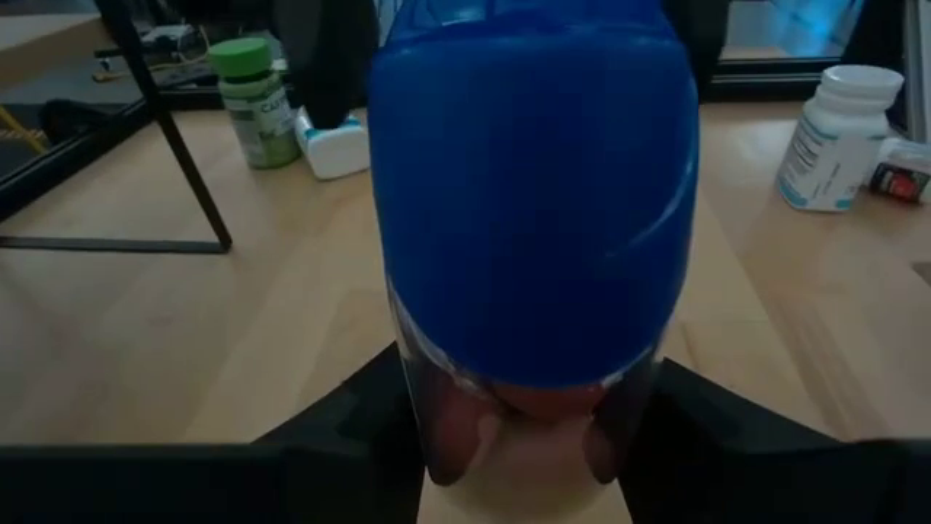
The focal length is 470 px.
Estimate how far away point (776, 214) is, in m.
0.32
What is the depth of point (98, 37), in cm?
22.3
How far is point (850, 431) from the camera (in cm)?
19.7
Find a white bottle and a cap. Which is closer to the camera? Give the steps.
White bottle: at (841, 130), depth ≈ 28.4 cm
Cap: at (240, 57), depth ≈ 35.6 cm
Comparison: 28.4 < 35.6
Closer: white bottle
